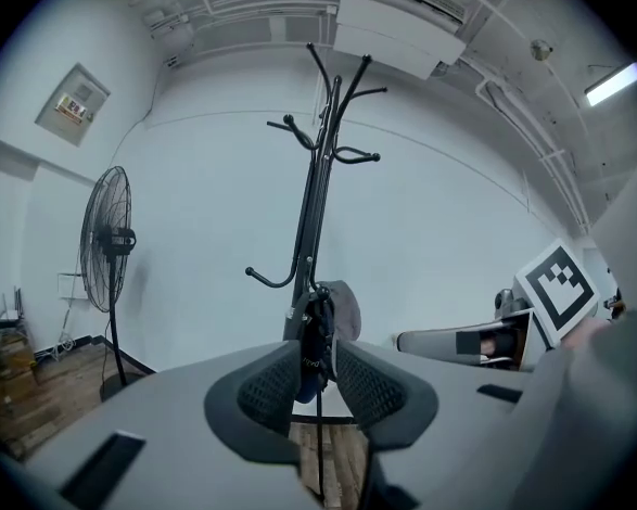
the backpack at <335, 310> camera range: 41 centimeters
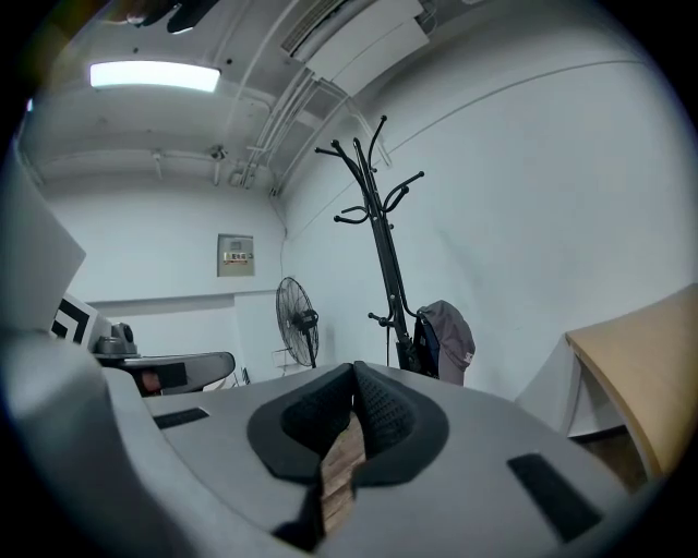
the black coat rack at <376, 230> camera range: 52 centimeters
